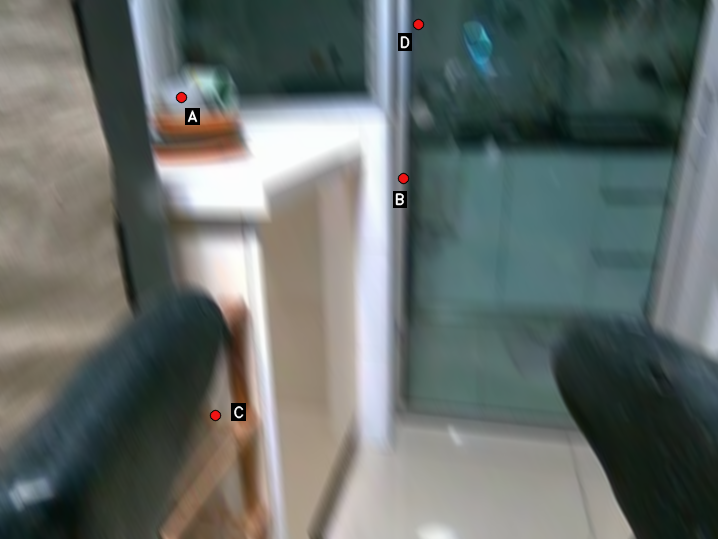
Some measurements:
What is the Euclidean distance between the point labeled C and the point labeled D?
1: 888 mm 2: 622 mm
1
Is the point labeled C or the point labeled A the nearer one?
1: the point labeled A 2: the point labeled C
2
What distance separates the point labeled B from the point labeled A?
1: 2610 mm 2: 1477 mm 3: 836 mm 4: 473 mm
4
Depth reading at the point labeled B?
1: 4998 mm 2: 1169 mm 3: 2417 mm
2
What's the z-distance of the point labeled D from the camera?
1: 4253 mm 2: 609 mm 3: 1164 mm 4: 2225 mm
3
